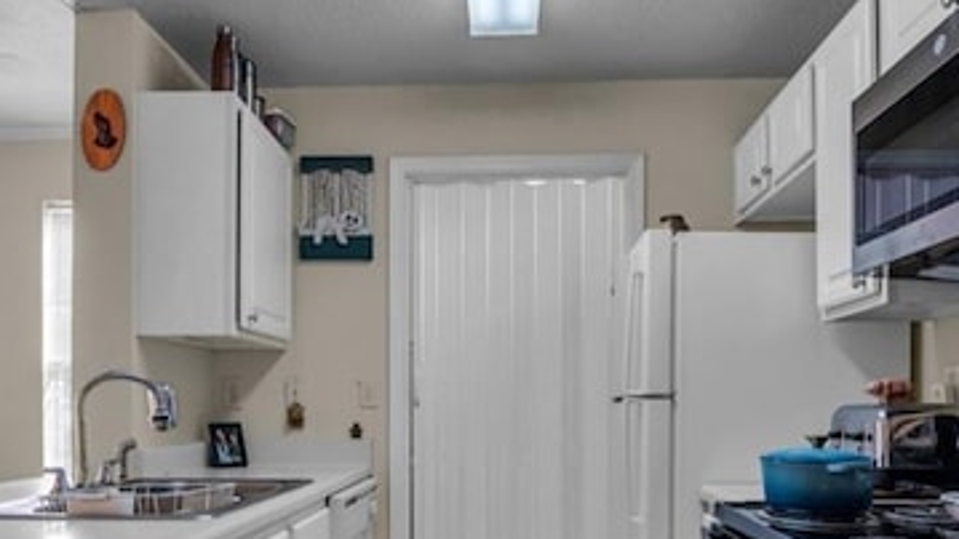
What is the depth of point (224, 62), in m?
2.820
